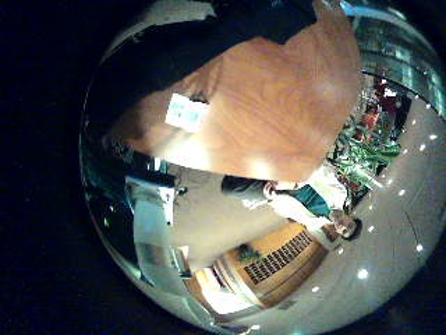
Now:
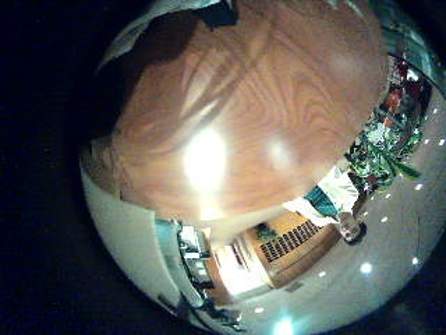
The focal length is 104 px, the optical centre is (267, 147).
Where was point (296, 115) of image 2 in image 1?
[316, 82]
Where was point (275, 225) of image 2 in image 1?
[258, 246]
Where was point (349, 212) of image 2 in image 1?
[341, 211]
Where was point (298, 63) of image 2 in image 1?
[319, 59]
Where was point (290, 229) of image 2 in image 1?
[274, 249]
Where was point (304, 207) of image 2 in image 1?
[296, 208]
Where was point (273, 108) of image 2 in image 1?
[310, 72]
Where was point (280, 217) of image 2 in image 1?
[263, 236]
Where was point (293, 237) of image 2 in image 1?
[278, 258]
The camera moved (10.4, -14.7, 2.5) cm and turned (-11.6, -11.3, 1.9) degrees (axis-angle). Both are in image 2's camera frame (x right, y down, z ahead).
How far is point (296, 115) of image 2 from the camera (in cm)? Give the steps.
In image 1: (316, 82)
Lens distortion: too large to triangulate
Estimated depth ≈ 11.3 cm
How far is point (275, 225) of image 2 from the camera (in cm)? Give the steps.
In image 1: (258, 246)
Lens distortion: too large to triangulate
Estimated depth ≈ 398.9 cm
